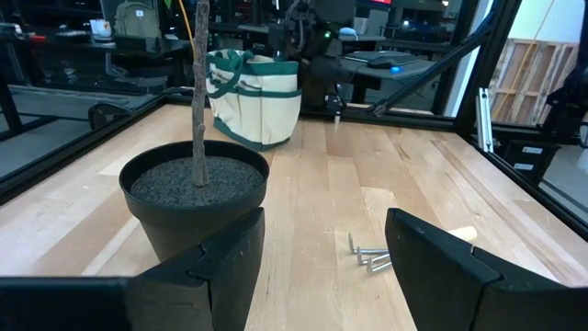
Query: Give the range difference of pixel column 358, row 112 relative to pixel column 469, row 213. (in cm)
Result: About 31.6 centimeters.
Query: Kindly provide the distance between pixel column 169, row 47 and pixel column 358, row 112. (in cm)
Result: About 184.0 centimeters.
Query: does pixel column 423, row 284 exceed 10 centimeters in distance from the camera
Yes or no?
Result: No.
Query: Tell me the distance between pixel column 469, row 213 and pixel column 518, row 224. (in cm)
Result: About 6.5 centimeters.
Query: Estimate how far pixel column 29, row 131 lies from pixel column 52, row 77 in the physical scene. (in cm)
Result: About 127.1 centimeters.
Query: Camera-wise, pixel column 169, row 47 or pixel column 29, row 131, which is closer?
Result: Pixel column 169, row 47.
Query: checking depth order, pixel column 518, row 224 or pixel column 52, row 77 nearer the camera?
Result: Pixel column 518, row 224.
